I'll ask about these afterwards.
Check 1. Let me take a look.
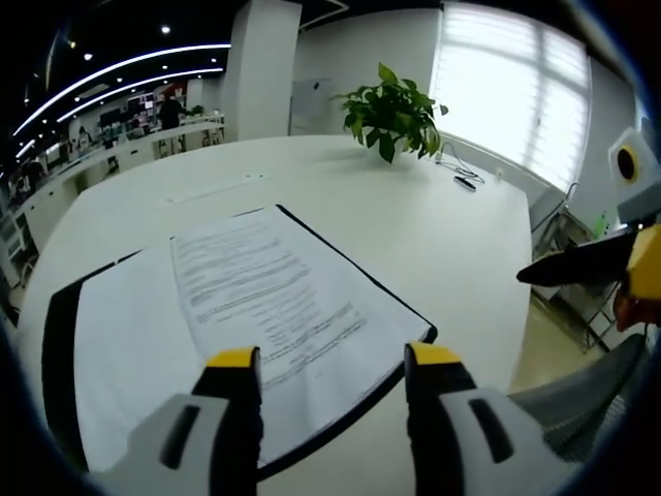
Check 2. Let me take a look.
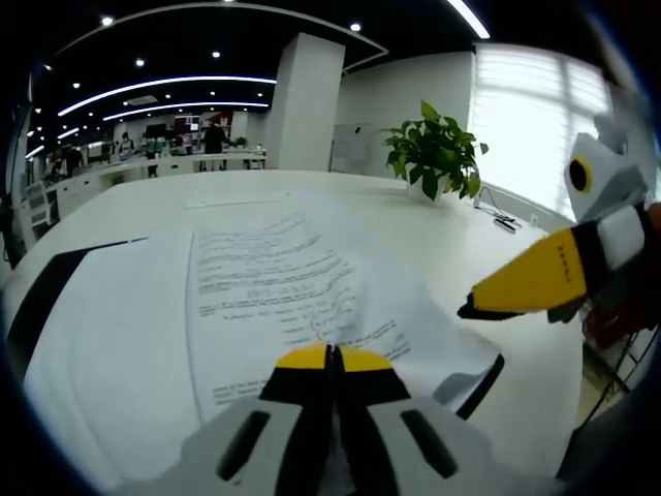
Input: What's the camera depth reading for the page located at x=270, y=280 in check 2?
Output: That's 174 mm.
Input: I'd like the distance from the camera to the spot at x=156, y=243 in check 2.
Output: Depth: 200 mm.
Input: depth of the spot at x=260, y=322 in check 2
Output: I'd estimate 129 mm.
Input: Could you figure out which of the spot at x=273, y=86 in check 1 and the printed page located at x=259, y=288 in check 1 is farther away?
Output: The spot at x=273, y=86 in check 1.
